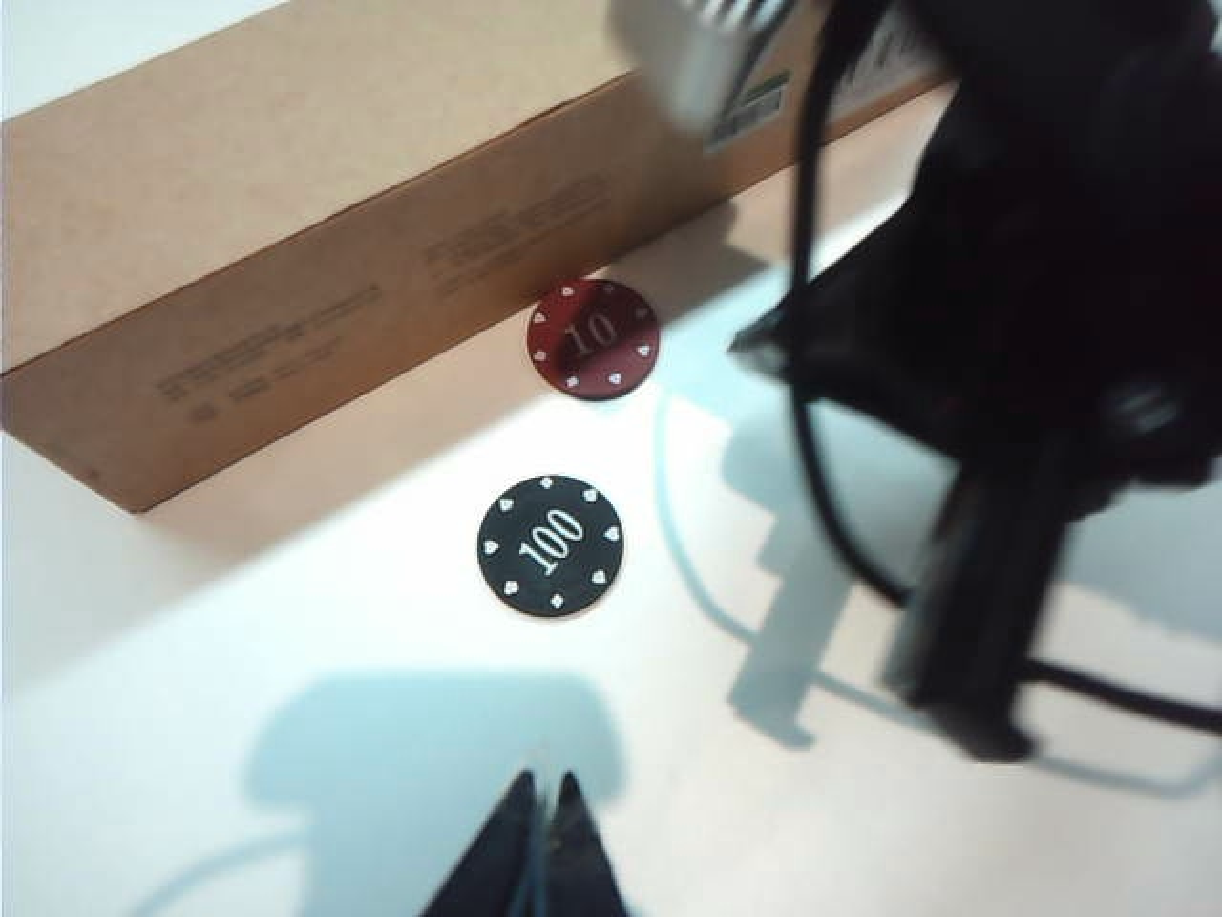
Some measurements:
From the camera's viewpoint, the farther of the black chip at column 550, row 545 and the box at column 289, row 191 is the black chip.
For the black chip at column 550, row 545, the width is 3.8 centimetres.
Straight-line distance, the box at column 289, row 191 to the black chip at column 550, row 545: 10.3 centimetres.
